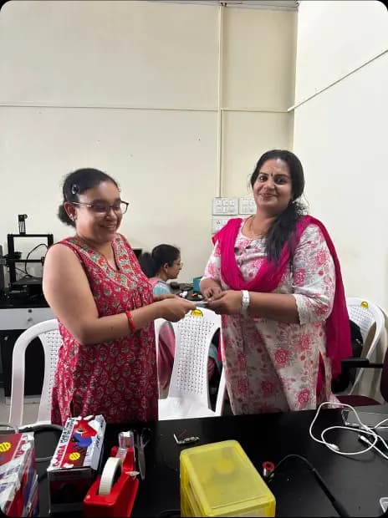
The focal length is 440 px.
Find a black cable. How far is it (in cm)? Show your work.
Position in the image: (319, 480)
Edges: (283, 458), (349, 515)
Apparent span = sqrt((349 - 283)**2 + (515 - 458)**2) = 87 px
True span ~ 19.6 cm
Distance from the camera = focal length * true span / apparent span = 440 * 19.6 / 87 = 99.1 cm
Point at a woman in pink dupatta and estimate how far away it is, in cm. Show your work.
Position in the image: (278, 297)
Edges: (271, 152), (283, 410)
Apparent span = sqrt((283 - 271)**2 + (410 - 152)**2) = 258 px
True span ~ 73.3 cm
Distance from the camera = focal length * true span / apparent span = 440 * 73.3 / 258 = 125.0 cm
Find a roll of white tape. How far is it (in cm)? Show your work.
Position in the image: (109, 474)
Edges: (102, 495), (117, 457)
Apparent span = sqrt((117 - 102)**2 + (495 - 457)**2) = 41 px
True span ~ 8.3 cm
Distance from the camera = focal length * true span / apparent span = 440 * 8.3 / 41 = 89.1 cm
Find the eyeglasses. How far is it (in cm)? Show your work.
Position in the image: (105, 206)
Edges: (71, 202), (127, 208)
Apparent span = sqrt((127 - 71)**2 + (208 - 202)**2) = 56 px
True span ~ 14.8 cm
Distance from the camera = focal length * true span / apparent span = 440 * 14.8 / 56 = 116.3 cm
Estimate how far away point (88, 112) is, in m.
1.268
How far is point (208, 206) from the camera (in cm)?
134.9
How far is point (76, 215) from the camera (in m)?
1.151
